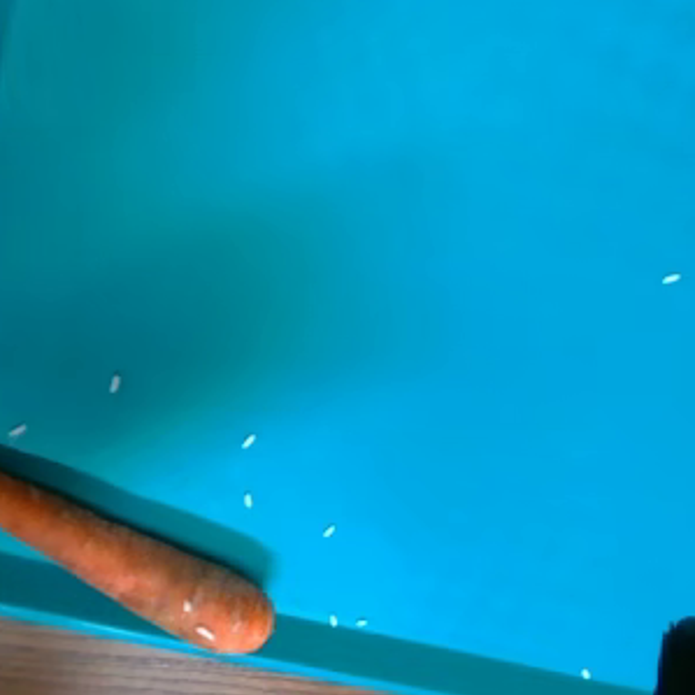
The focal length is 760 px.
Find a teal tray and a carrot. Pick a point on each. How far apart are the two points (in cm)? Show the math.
Teal tray: at (556, 235), depth ≈ 25.3 cm
Carrot: at (177, 589), depth ≈ 25.7 cm
Gap across the image ≈ 17.5 cm
Depth gap = 25.7 − 25.3 = 0.4 cm
Total distance = √(gap across the image² + depth gap²) = √(17.5² + 0.4²) = 17.5 cm
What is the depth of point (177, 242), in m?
0.238
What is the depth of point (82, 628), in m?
0.268
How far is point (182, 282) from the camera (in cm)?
24.2
